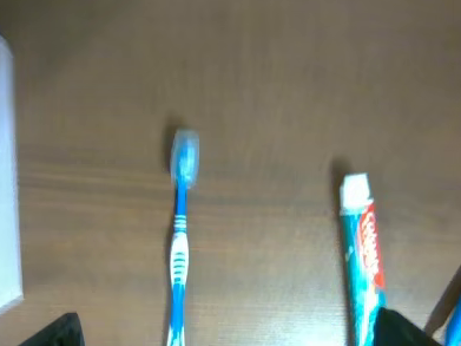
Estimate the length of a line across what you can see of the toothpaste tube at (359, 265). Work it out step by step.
Real size ≈ 2.3 cm
Opposite edges: (348, 267), (380, 264)
Size in pixels = √((380 - 348)² + (267 - 264)²) = 32 px
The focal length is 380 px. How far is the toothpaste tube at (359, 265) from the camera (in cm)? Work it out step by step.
Depth = focal length × real size / size in pixels = 380 × 2.3 / 32 = 27.3 cm
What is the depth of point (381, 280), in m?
0.294
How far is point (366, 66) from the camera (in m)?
0.312
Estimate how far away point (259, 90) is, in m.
0.304
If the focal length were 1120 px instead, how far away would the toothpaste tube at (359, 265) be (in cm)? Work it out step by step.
Depth = focal length × real size / size in pixels = 1120 × 2.3 / 32 = 80.5 cm
